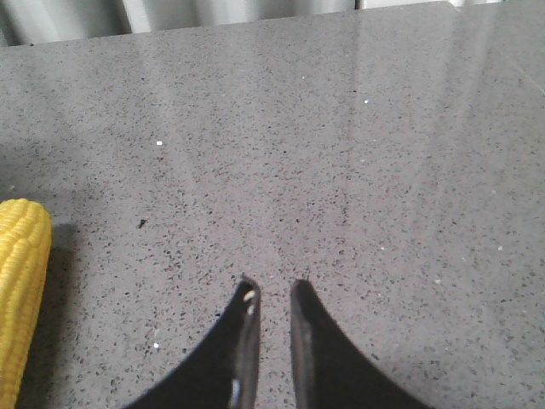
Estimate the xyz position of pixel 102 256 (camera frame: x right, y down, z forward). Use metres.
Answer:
(-0.114, 0.040, 0.277)

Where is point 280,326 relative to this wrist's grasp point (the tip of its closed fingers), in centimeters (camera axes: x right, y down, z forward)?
(0.2, 4.1, 11.4)

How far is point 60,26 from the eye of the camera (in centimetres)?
52.7

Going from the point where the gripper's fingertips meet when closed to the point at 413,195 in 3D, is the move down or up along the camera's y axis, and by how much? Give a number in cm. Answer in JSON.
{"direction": "up", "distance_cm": 3.2}

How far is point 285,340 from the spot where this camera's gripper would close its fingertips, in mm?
118

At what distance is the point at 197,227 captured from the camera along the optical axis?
290mm

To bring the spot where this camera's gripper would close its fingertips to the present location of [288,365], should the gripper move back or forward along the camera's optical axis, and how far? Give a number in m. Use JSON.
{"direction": "forward", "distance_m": 0.099}

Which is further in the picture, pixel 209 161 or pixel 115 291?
pixel 209 161

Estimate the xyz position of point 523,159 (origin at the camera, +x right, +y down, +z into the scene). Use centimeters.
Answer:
(18.9, -2.7, 32.1)

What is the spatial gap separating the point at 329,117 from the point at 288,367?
0.23 m

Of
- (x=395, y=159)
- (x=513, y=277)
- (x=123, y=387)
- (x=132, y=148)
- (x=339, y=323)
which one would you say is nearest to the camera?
(x=339, y=323)

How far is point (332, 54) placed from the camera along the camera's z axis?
0.47m

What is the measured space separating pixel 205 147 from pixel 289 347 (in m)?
0.19

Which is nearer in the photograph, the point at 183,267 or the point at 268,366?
the point at 268,366

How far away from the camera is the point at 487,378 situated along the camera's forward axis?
0.20 meters

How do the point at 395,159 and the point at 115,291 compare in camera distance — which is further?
the point at 395,159

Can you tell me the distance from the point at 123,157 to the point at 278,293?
0.630ft

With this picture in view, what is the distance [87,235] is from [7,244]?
62 mm

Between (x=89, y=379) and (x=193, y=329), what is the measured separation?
0.06 metres

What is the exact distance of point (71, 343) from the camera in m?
0.23

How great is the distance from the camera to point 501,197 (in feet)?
0.96

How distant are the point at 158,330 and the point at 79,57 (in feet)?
1.31

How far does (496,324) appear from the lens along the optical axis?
0.23 m

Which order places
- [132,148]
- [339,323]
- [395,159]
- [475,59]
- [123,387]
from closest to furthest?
[339,323], [123,387], [395,159], [132,148], [475,59]

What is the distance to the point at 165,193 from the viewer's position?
0.32 m

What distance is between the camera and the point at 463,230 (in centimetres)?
27.4

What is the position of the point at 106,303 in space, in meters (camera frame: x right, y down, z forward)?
(-0.101, 0.064, 0.249)
